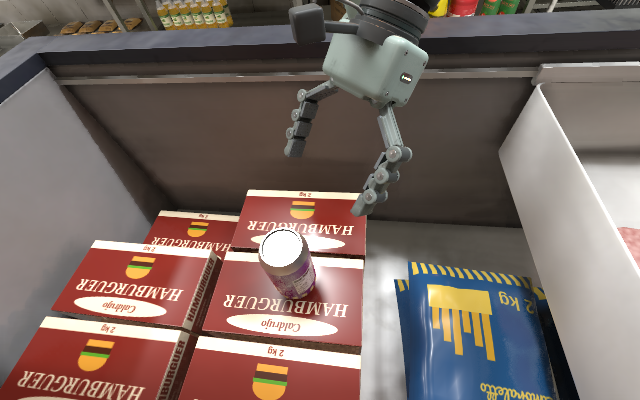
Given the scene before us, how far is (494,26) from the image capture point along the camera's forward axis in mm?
373

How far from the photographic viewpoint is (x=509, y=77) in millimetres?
403

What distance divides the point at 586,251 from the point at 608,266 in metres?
0.028

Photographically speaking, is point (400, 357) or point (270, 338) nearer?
point (270, 338)

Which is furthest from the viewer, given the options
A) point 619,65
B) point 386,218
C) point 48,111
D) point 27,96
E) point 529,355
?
point 386,218

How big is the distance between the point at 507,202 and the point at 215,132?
0.653 meters

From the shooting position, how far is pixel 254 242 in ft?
1.639

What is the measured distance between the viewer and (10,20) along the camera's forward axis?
2.678 metres

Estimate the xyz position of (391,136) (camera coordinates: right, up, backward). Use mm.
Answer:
(66, 59, -258)

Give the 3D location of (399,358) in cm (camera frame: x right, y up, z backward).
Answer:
(16.0, -32.0, -56.5)

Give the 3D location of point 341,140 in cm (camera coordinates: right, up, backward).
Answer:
(4.2, 11.5, -54.0)

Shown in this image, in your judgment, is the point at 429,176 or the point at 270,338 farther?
the point at 429,176

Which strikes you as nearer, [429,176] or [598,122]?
[598,122]

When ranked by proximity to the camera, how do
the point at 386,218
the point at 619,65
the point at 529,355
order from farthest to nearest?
the point at 386,218 > the point at 529,355 > the point at 619,65

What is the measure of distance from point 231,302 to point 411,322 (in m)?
0.307

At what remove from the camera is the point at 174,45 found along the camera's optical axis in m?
0.430

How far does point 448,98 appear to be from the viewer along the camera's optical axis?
0.441 m

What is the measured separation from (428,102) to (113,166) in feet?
2.163

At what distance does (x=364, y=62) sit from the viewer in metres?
0.249

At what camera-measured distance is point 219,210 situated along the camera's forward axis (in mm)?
821

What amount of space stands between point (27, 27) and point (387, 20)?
12.338 ft

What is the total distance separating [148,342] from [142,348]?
0.010 m

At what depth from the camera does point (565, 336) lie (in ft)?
1.012
